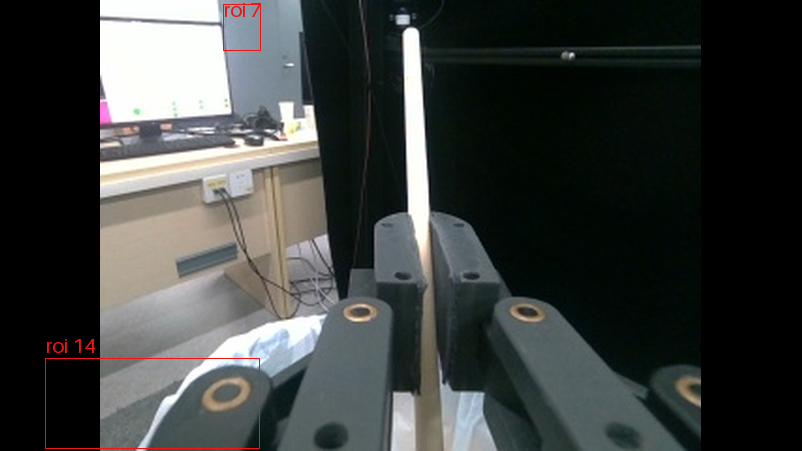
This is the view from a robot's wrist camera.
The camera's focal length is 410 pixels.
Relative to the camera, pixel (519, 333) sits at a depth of 6.8 centimetres.
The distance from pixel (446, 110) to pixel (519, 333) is 121.7 centimetres.
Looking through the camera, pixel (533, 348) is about 6.5 centimetres away.
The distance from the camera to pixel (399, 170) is 136.3 centimetres.
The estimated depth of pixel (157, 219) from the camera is 122.0 centimetres.
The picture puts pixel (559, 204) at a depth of 104.8 centimetres.
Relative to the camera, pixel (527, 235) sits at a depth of 114.0 centimetres.
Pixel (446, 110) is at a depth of 122.4 centimetres.
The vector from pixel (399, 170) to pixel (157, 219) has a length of 78.5 centimetres.
